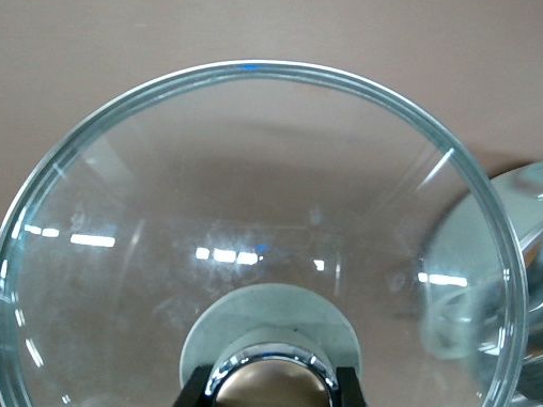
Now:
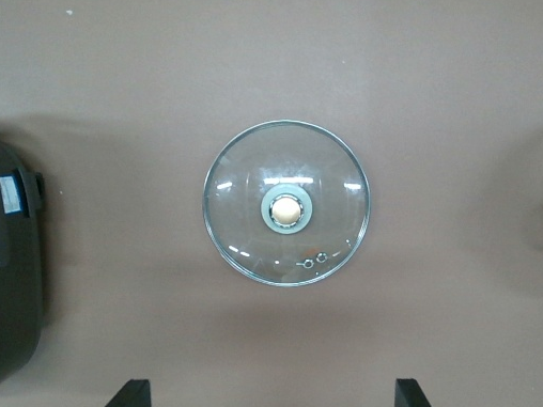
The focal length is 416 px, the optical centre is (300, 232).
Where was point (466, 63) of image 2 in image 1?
[328, 59]
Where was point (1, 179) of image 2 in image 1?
out of view
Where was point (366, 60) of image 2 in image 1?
[179, 30]
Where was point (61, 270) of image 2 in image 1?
out of view
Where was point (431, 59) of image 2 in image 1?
[278, 44]
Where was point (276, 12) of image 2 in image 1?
out of view
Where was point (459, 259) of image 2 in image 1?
hidden
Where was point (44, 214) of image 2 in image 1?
out of view
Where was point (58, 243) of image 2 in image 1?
out of view
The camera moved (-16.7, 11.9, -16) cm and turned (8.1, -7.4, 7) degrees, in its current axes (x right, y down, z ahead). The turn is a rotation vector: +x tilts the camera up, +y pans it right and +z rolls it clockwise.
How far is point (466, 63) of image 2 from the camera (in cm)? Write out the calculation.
Match in image 1: (328, 59)
Lens distortion: small
Without the rotation = (328, 59) rotated by (-8.1, 7.4, -7) degrees = (363, 117)
Disparity in x = 363 - 466 = -103 px
Pixels from centre = 363 - 300 = 63 px
Depth = (focal length × move right - pixels from centre × move ahead) / disparity = (416 × (-16.7) - 63 × (-16)) / (-103) = (-6947.2 - (-1008)) / (-103) = -5939.2 / (-103) = 57.7 cm
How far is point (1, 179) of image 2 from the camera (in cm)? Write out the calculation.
Match in image 1: out of view, so can't triangulate
Depth ≈ 49.9 cm
